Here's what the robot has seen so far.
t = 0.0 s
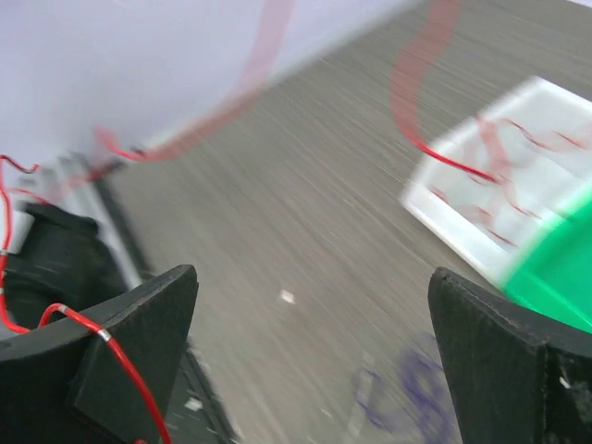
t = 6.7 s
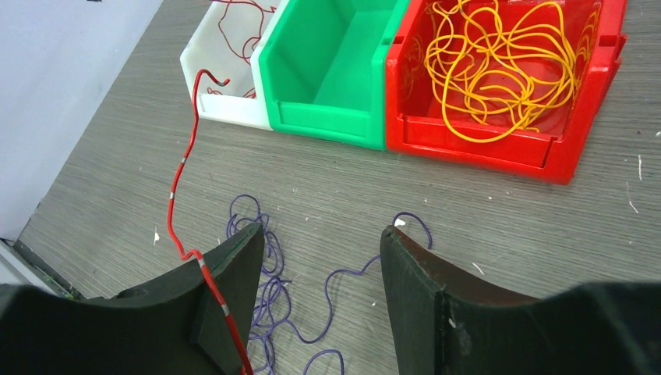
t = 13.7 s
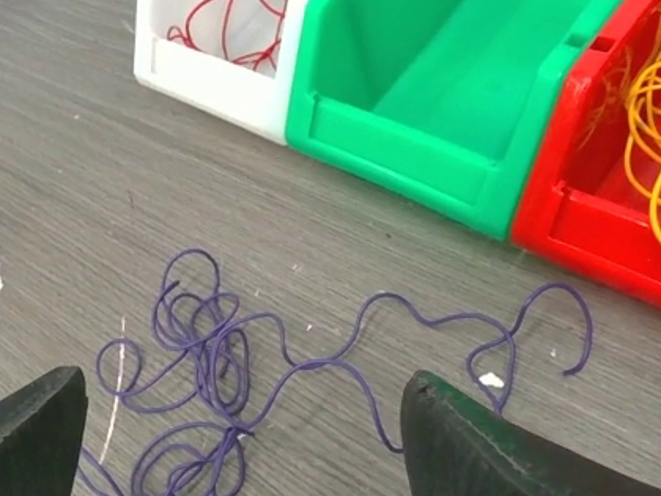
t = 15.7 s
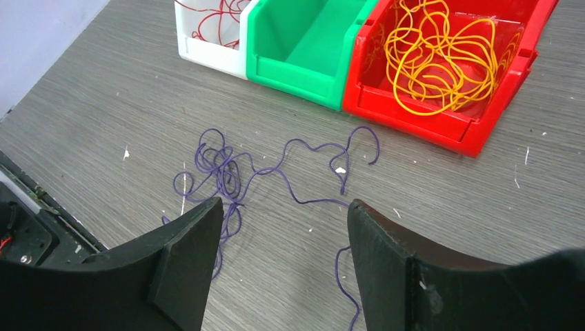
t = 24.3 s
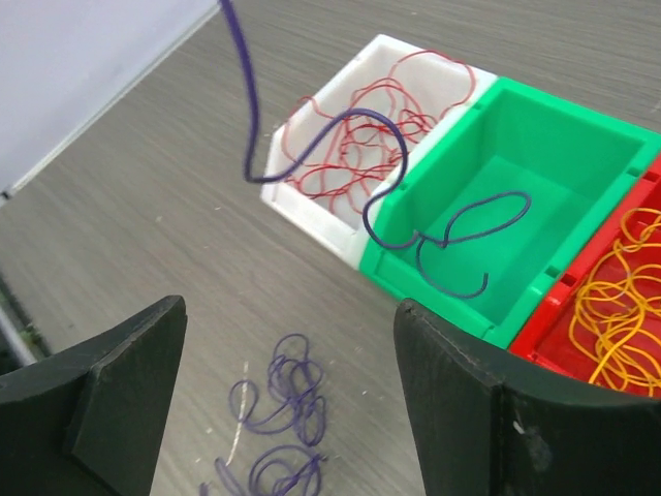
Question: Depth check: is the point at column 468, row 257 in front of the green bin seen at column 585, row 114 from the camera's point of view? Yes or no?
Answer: No

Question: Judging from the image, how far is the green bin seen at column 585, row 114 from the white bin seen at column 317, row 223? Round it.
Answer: 21 cm

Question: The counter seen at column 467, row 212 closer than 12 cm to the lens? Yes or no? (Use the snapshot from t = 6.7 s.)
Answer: No

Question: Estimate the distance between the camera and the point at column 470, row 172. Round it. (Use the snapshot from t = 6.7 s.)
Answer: 25 cm

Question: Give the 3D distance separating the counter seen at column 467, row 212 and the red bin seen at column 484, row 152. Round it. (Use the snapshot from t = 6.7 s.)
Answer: 5 cm

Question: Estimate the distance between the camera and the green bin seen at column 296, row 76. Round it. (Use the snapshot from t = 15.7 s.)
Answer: 30 cm

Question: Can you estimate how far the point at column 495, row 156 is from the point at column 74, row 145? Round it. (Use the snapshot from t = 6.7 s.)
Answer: 66 cm

